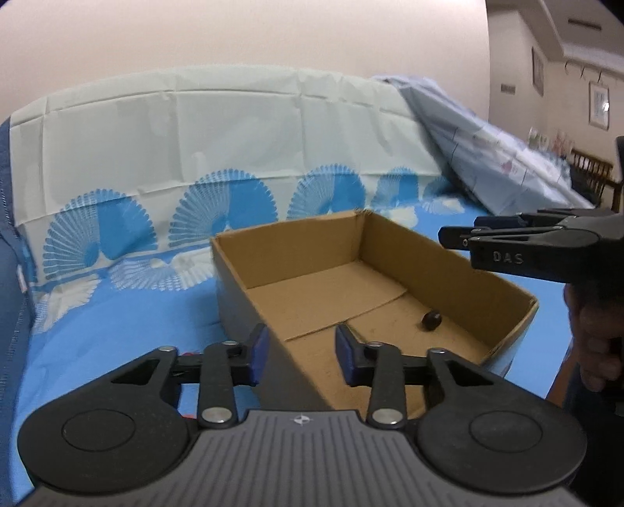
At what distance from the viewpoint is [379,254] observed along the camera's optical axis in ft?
1.650

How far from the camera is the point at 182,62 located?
0.594m

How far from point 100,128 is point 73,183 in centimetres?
12.4

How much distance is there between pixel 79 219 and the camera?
451mm

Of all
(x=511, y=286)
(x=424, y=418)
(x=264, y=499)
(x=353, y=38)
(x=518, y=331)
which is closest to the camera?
(x=264, y=499)

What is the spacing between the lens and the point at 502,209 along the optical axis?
2.824 ft

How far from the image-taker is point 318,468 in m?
0.044

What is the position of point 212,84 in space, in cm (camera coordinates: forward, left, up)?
(55.0, 21.0, 40.1)

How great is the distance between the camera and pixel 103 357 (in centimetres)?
32.8

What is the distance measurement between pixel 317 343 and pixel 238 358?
0.276m

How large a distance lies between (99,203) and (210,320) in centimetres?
34.3

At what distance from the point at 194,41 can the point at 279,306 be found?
0.734 m

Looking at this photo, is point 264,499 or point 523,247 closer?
point 264,499

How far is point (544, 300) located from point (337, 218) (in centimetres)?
47.9

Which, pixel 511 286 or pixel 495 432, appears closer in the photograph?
pixel 495 432

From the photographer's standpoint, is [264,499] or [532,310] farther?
[532,310]

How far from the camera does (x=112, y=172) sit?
47.6 cm

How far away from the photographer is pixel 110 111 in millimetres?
441

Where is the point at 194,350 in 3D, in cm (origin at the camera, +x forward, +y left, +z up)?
(37.5, 15.5, -12.5)

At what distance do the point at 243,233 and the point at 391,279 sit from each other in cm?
25.9

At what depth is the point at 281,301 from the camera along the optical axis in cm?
43.1

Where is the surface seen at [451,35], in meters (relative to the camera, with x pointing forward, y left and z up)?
(1.103, -0.827, 1.270)

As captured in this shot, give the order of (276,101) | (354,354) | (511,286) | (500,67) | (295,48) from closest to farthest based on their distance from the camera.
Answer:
1. (354,354)
2. (511,286)
3. (276,101)
4. (295,48)
5. (500,67)
